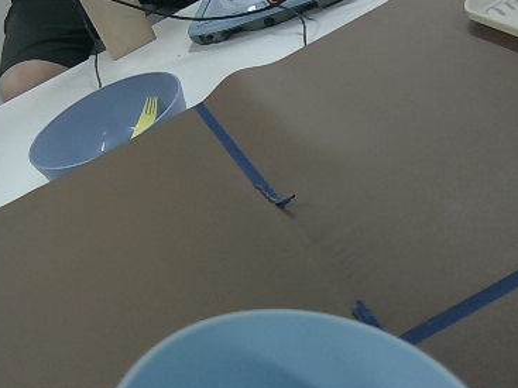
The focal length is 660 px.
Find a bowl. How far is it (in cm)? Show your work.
Location: (96, 124)
Opposite edges: (30, 157), (178, 81)
Span in the image = √((178 − 30)² + (157 − 81)²) = 166 px
Physical span ≈ 19.5 cm
Depth = focal length × physical span ÷ span in the image = 660 × 19.5 ÷ 166 = 77.5 cm
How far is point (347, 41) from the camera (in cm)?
65.4
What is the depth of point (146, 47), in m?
1.208
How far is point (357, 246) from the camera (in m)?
0.416
